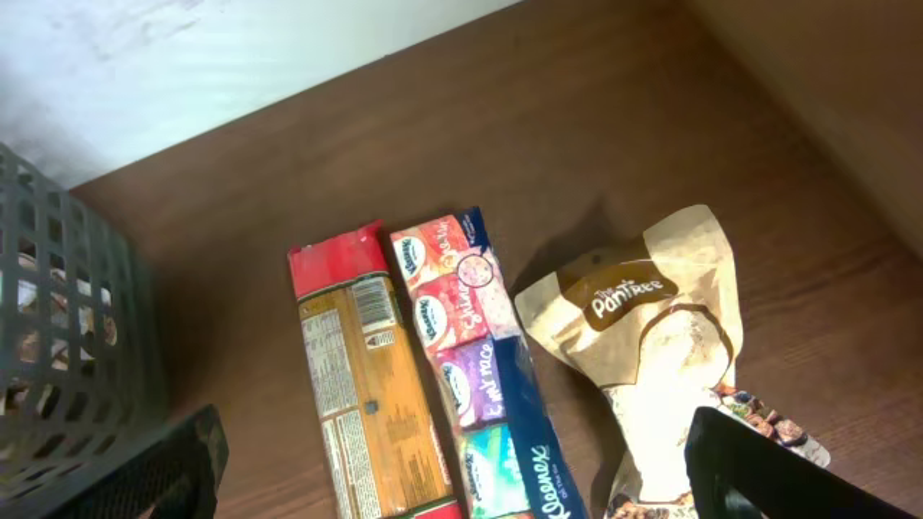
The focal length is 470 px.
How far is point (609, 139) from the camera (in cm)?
44.3
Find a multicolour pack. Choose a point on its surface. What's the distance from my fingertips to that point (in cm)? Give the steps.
Where the fingertips would meet: pixel (456, 429), depth ~ 9.5 cm
Multicolour pack: pixel (514, 469), depth ~ 28.2 cm
Ahead = object depth - fingertip depth = 28.2 - 9.5 = 18.7 cm
Right of the fingertips ~ 3.5 cm
Down from the fingertips ~ 9.3 cm
Total distance = sqrt(ahead**2 + right**2 + down**2) = sqrt(18.7**2 + 3.5**2 + 9.3**2) = 21.2 cm
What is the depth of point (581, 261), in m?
0.340
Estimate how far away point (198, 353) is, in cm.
42.1
